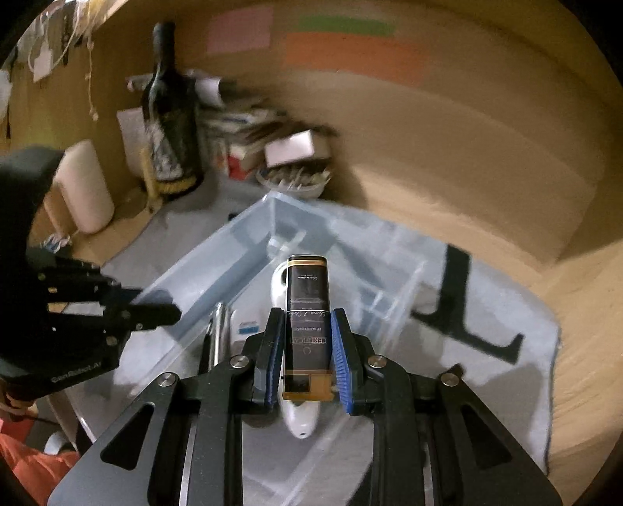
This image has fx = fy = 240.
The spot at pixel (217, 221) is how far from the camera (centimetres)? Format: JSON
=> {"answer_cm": 30.7}
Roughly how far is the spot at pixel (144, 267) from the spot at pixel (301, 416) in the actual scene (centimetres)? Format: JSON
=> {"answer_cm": 24.3}
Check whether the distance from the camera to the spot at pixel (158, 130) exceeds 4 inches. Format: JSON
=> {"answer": true}
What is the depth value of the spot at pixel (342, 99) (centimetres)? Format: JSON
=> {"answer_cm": 29.2}
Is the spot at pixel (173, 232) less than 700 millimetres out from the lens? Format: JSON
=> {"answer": true}
